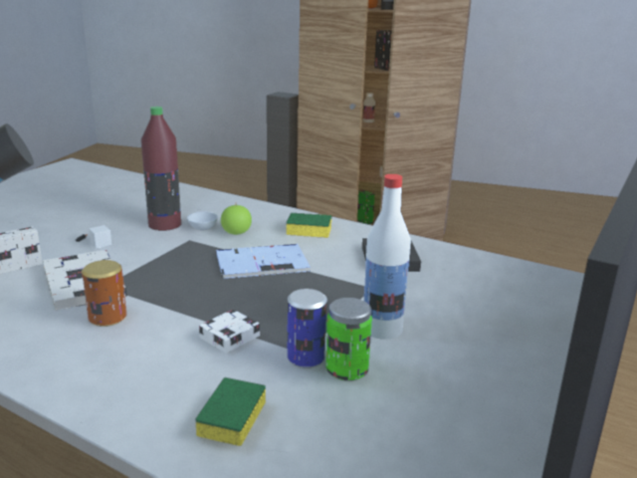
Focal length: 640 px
[request] Say the depth of the box seen at [4, 252].
[reply] 1.38 m.
[request] What's nearer the camera in this picture, the jar seen at [348, 339] or the book seen at [262, 261]?
[reply] The jar.
[request] Work out how far the spot at [256, 265] is from the camera's viewpoint.
[reply] 1.44 m.
[request] Looking at this photo, what's the depth of the spot at [101, 288]?
[reply] 1.16 m.
